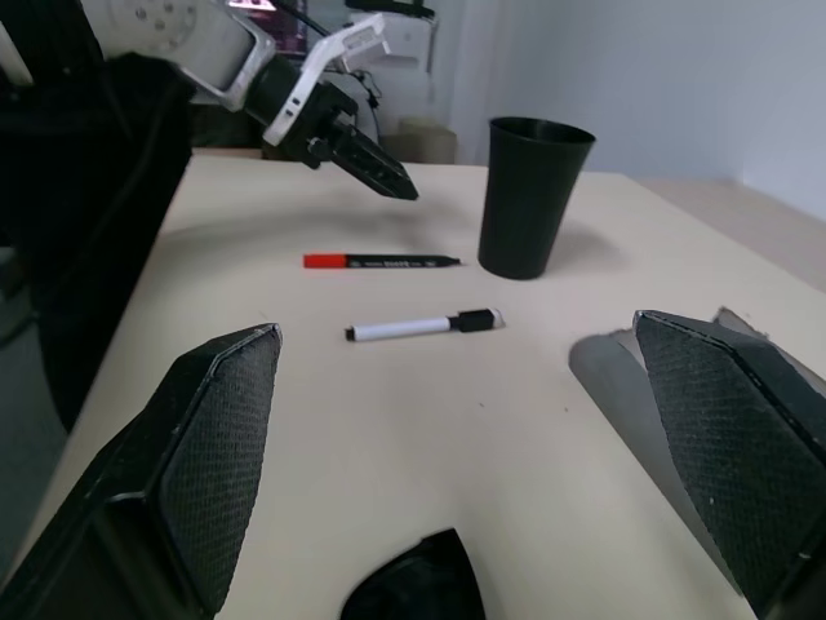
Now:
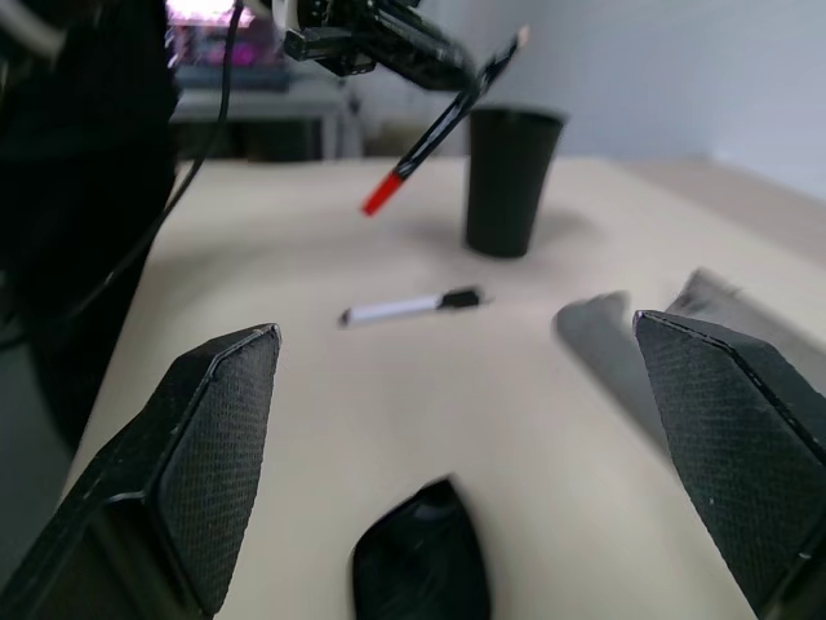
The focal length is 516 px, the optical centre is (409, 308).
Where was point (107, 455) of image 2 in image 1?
on the gripper
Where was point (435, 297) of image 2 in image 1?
[446, 318]
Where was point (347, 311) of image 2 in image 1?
[353, 328]
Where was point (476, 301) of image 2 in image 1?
[490, 325]
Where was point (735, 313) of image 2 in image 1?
hidden
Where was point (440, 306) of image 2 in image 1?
[451, 327]
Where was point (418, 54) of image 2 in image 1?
moved
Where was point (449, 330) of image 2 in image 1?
[459, 353]
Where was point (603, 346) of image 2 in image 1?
[621, 386]
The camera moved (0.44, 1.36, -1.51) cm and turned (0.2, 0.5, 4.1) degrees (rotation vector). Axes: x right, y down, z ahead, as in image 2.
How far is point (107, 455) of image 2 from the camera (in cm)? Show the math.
In image 1: it moves with the camera, so can't triangulate
Depth by eye ≈ 6.0 cm
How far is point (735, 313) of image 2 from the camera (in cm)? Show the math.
In image 1: hidden, so can't triangulate
Depth by eye ≈ 32.7 cm
